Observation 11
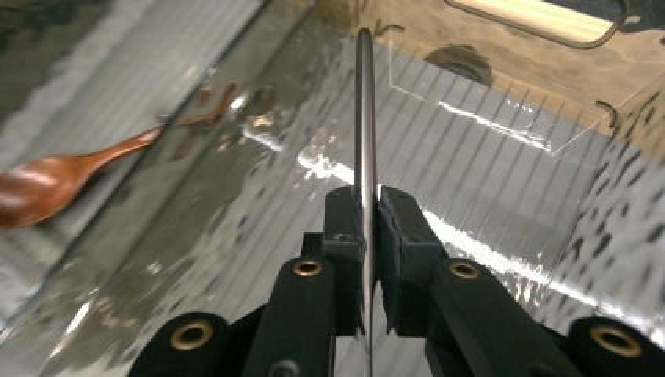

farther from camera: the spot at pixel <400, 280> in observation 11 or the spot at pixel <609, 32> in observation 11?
the spot at pixel <609, 32> in observation 11
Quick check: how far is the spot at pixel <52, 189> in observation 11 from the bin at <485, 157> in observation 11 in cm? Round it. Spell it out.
twenty-five centimetres
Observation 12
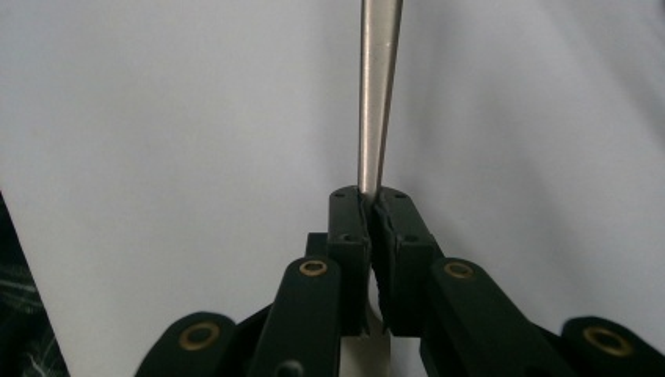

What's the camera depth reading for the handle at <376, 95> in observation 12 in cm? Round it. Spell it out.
nine centimetres
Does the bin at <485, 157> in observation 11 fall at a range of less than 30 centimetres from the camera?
yep
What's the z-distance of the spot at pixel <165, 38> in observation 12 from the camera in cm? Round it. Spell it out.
fourteen centimetres
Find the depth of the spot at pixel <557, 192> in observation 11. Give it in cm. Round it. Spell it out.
eighteen centimetres
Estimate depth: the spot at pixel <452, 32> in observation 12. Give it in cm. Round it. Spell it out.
thirteen centimetres
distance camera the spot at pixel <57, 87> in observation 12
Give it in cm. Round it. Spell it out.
fourteen centimetres
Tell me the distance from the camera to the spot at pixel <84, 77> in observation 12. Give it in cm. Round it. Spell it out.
fourteen centimetres
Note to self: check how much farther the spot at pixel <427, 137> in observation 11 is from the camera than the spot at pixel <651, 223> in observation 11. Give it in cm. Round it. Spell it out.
eight centimetres
